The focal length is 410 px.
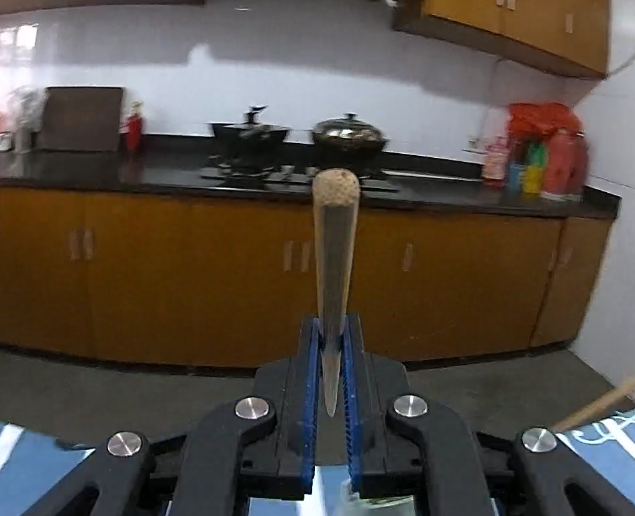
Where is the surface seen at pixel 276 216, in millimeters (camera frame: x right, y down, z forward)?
(-137, -136, 1366)

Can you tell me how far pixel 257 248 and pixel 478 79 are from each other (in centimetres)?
144.2

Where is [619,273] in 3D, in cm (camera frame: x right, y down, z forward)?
(147.4, 10.8, 164.0)

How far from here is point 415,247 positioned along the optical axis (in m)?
1.51

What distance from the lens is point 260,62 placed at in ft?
5.51

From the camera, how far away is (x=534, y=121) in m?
1.82

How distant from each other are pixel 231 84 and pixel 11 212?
1.07 m

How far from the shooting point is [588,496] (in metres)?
0.05

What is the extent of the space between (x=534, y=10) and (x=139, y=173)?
180.8 cm

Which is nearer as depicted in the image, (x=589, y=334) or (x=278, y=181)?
(x=278, y=181)

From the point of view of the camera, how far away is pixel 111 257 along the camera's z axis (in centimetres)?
130.6

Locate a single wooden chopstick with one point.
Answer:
[333, 270]

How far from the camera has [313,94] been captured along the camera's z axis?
5.820ft

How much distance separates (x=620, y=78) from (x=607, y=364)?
57.34 inches

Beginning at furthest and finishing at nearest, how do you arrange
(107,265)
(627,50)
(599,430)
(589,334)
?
(589,334) > (627,50) > (107,265) > (599,430)

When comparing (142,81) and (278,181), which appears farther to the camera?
(142,81)

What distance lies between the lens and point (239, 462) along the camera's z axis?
0.230ft

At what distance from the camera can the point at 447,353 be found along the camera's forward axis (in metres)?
1.73
